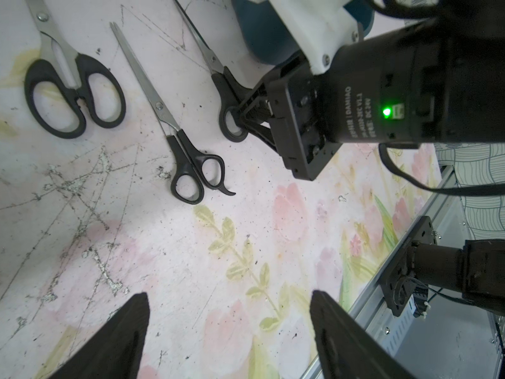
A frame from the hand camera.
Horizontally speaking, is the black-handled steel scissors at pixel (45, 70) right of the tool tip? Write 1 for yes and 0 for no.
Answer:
0
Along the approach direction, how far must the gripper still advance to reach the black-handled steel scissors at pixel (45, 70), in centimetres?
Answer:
9.9
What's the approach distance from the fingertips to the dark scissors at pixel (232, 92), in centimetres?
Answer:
16.9
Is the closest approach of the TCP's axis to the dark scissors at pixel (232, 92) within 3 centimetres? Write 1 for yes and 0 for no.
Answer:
0
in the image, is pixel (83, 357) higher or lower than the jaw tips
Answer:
lower
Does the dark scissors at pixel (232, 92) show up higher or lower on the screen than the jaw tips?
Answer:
higher
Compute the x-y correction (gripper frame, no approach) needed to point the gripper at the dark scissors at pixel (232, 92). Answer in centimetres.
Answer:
right by 0.3; up by 6.9
